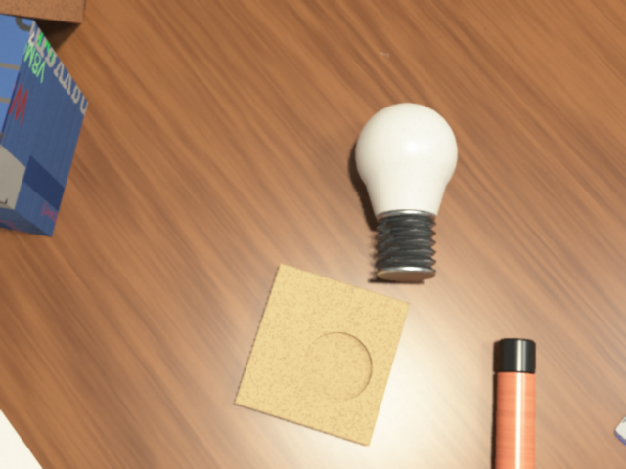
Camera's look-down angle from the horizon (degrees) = 77
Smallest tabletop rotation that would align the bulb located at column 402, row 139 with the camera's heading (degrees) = 3
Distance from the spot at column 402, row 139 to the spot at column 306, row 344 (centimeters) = 9.6
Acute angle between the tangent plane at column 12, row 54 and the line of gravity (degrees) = 90
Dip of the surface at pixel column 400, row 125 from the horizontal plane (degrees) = 20
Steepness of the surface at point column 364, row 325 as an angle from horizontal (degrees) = 0
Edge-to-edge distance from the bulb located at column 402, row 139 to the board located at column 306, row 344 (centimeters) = 0.7
